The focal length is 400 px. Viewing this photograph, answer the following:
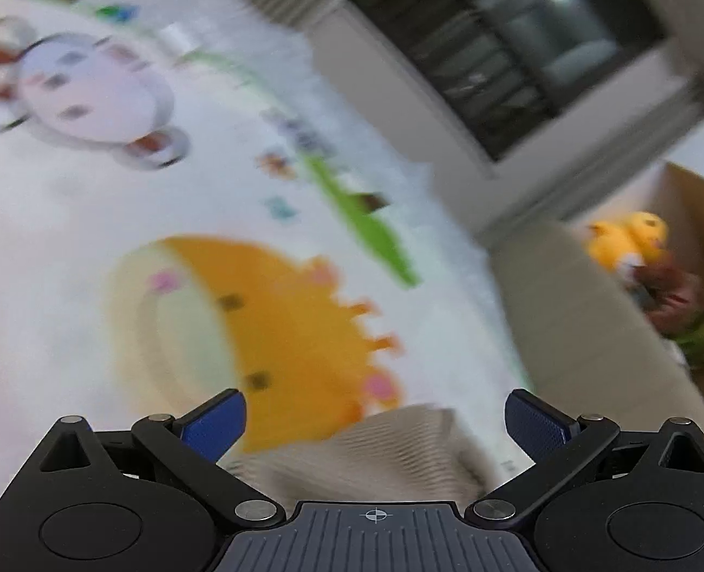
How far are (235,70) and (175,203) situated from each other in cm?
41.9

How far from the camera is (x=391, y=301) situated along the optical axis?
0.485 m

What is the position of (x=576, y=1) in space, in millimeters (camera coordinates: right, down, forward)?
(1226, -1614, 1576)

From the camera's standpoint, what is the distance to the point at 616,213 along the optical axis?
4.162ft

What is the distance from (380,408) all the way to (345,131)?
720 mm

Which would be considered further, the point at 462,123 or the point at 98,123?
the point at 462,123

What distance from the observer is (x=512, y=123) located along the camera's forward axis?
2.009 meters

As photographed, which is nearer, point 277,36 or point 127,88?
point 127,88

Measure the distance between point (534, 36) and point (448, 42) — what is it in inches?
19.34

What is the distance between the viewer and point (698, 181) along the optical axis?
0.972 m

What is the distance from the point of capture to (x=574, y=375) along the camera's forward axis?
78.1 cm

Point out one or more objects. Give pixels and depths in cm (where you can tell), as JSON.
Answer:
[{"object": "window", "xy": [525, 39]}, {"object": "play mat", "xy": [75, 261], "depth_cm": 18.6}]

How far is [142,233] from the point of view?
240 mm

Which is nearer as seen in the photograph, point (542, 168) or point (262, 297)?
point (262, 297)

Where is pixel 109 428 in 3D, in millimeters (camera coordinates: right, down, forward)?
(-112, 64, 152)

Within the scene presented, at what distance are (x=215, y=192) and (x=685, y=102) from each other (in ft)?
8.254

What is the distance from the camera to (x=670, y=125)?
157.6 centimetres

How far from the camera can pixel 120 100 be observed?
29.0 centimetres
